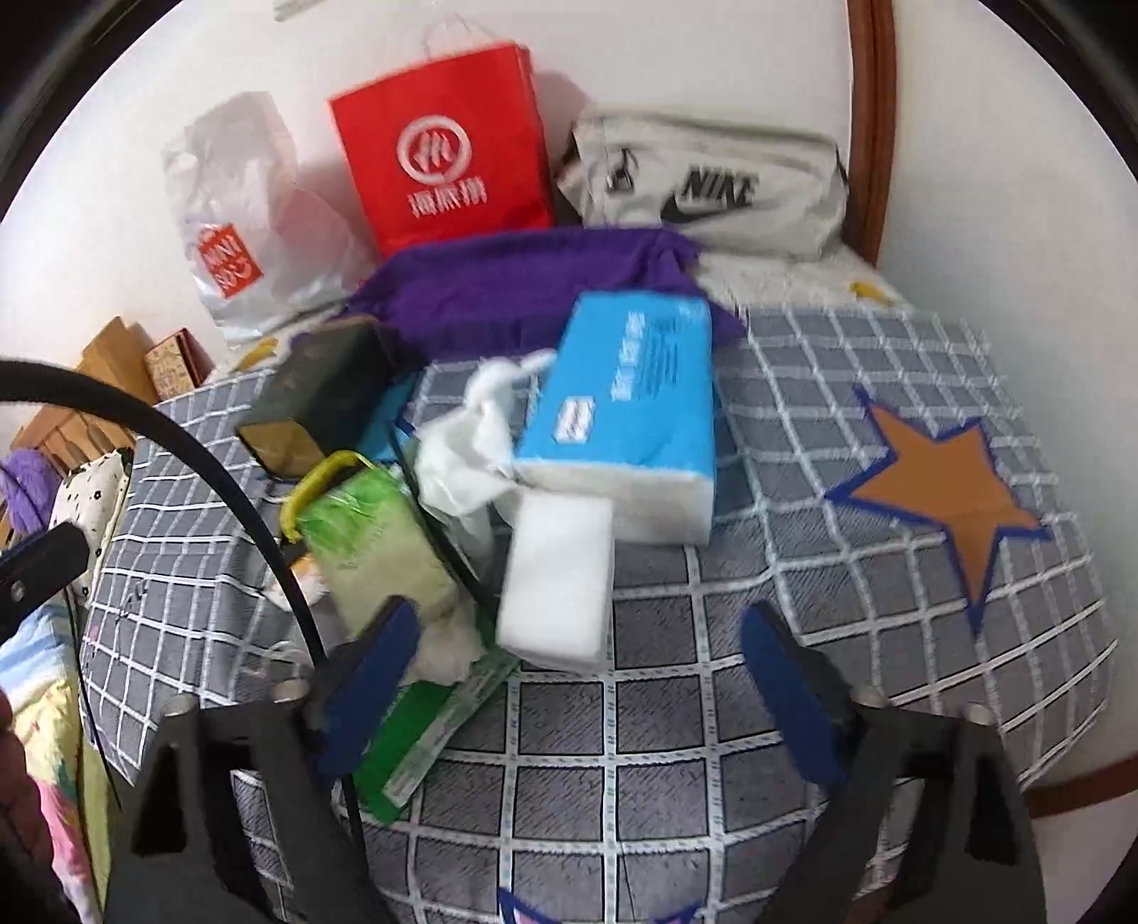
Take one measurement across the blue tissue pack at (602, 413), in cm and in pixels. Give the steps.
Physical size: about 8.4 cm
Endpoints: (535, 409), (713, 421)
Size in pixels = sqrt((713 - 535)^2 + (421 - 409)^2) = 178 px
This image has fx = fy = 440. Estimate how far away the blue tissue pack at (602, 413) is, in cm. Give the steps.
Distance = focal length * physical size / size in pixels = 440 * 8.4 / 178 = 20.8 cm
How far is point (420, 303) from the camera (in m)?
0.417
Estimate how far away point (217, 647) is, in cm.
19.1
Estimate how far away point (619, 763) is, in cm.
15.4
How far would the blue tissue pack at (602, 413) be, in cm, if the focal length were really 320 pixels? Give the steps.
Distance = focal length * physical size / size in pixels = 320 * 8.4 / 178 = 15.1 cm
